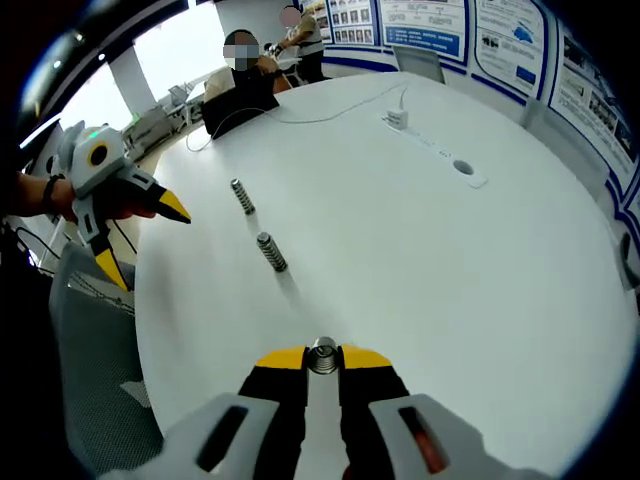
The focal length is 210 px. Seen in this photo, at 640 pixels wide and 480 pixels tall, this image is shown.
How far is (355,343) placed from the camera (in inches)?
7.07

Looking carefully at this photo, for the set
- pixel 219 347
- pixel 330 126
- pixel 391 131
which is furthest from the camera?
pixel 330 126

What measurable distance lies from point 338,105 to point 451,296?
1.714 feet

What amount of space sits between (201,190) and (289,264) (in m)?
0.26

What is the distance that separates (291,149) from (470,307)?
38.0cm

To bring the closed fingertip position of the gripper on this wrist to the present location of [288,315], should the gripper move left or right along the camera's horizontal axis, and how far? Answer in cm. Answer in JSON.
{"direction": "left", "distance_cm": 4.0}

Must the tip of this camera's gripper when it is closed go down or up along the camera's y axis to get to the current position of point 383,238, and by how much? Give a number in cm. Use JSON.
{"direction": "up", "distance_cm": 7.2}

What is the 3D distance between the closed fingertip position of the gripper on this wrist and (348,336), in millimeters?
65

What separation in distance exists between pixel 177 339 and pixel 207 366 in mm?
59

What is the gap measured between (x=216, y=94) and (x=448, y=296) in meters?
1.23

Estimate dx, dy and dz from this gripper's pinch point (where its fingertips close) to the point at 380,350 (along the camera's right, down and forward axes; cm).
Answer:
(4.8, 3.4, 4.8)

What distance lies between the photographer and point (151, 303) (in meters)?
0.23

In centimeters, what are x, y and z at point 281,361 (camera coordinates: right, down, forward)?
(-1.9, 5.0, 8.2)

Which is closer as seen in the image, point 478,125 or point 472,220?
point 472,220

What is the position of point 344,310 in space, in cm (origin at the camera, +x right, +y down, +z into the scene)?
(2.0, 6.2, 19.9)

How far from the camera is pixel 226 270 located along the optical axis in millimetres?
240

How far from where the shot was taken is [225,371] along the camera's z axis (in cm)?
17.4

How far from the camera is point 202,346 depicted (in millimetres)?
190

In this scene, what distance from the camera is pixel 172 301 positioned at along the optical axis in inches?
8.84

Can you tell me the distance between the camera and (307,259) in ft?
0.77

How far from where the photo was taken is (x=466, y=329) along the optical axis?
167 millimetres

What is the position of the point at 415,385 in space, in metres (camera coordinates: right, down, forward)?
(0.084, 0.127, 0.149)

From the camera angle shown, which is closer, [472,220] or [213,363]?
[213,363]

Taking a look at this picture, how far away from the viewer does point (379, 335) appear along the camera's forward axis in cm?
18.1

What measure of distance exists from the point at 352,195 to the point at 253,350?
22.6 centimetres

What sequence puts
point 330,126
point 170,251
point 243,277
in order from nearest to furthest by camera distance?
point 243,277
point 170,251
point 330,126

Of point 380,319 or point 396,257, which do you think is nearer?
point 380,319
